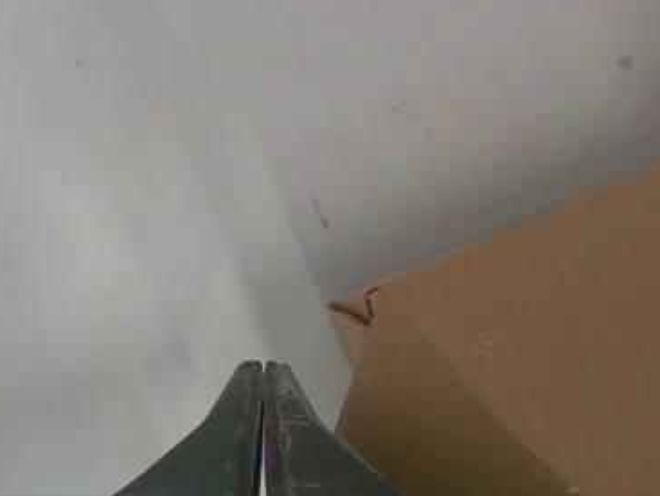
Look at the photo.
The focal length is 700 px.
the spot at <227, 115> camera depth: 0.202 m
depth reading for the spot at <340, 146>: 0.207 m
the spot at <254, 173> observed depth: 0.202 m
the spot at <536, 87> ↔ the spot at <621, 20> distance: 0.034 m
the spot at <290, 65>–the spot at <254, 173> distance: 0.033 m
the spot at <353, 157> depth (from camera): 0.208 m
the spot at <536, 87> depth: 0.219 m
